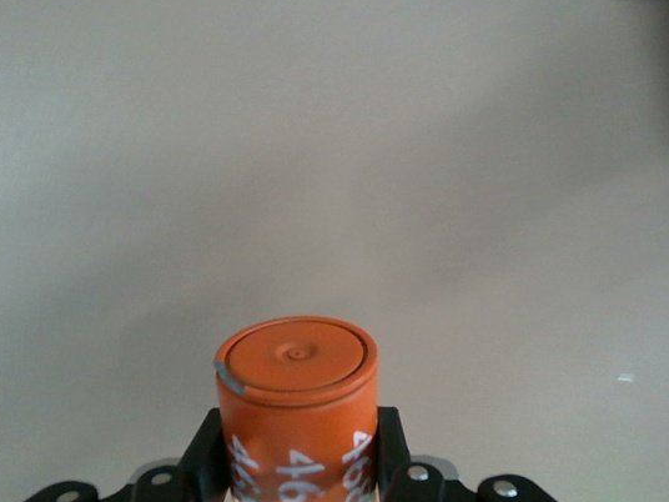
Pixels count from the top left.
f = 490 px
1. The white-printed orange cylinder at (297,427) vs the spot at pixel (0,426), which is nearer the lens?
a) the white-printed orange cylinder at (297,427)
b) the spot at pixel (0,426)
a) the white-printed orange cylinder at (297,427)
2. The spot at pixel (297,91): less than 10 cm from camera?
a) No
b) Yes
a) No
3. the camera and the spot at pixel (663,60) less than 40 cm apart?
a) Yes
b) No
a) Yes
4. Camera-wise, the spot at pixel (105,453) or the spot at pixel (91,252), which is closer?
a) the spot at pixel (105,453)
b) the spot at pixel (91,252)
b) the spot at pixel (91,252)
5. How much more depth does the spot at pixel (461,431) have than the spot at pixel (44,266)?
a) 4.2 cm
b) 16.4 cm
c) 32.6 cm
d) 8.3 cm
d) 8.3 cm
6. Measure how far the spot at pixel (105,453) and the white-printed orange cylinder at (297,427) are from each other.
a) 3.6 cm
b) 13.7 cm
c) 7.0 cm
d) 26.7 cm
d) 26.7 cm
